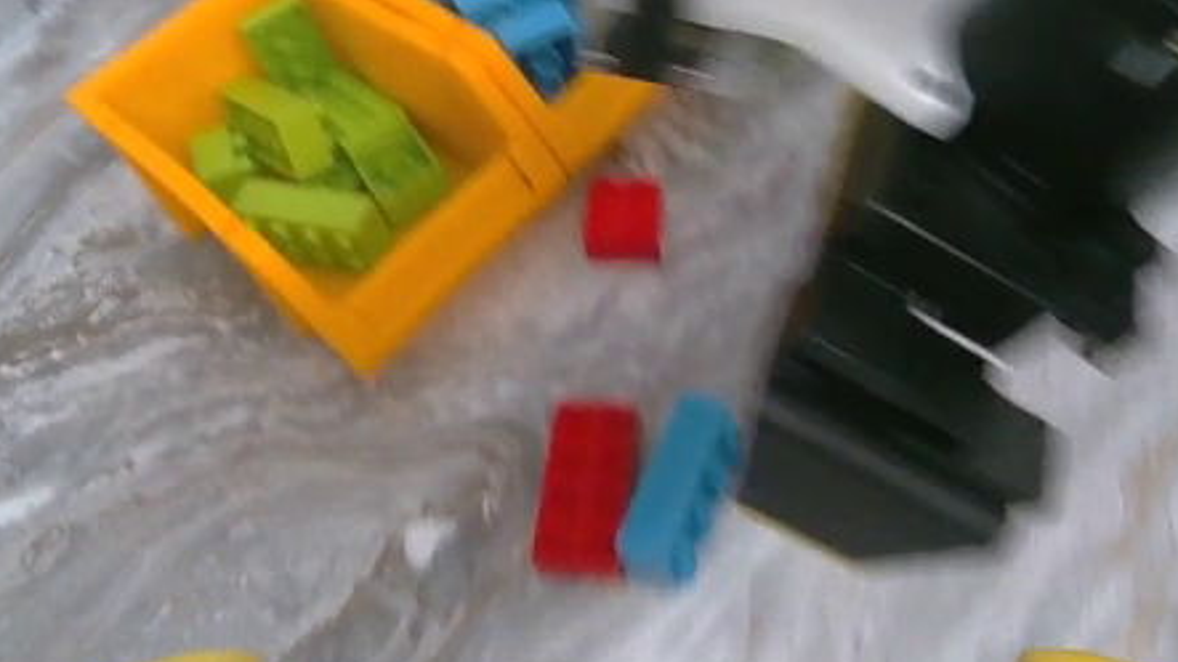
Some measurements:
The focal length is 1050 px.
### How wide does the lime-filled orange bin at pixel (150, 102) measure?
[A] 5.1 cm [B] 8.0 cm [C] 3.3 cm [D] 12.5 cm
[D] 12.5 cm

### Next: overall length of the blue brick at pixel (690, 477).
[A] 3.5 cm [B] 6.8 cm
[B] 6.8 cm

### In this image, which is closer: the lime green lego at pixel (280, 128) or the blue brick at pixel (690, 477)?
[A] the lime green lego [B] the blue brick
[B] the blue brick

